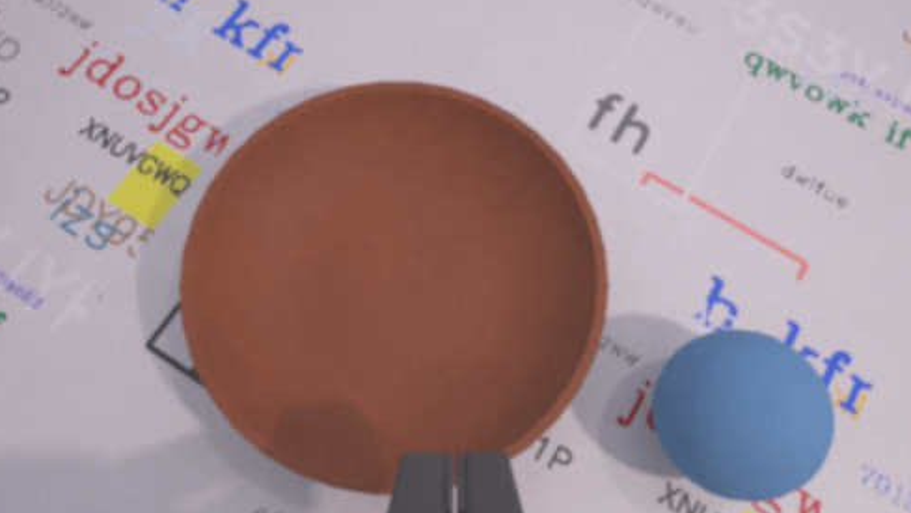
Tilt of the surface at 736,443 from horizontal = 36 deg
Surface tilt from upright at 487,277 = 90 deg
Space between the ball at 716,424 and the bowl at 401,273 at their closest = 1.8 cm
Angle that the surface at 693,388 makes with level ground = 53 deg
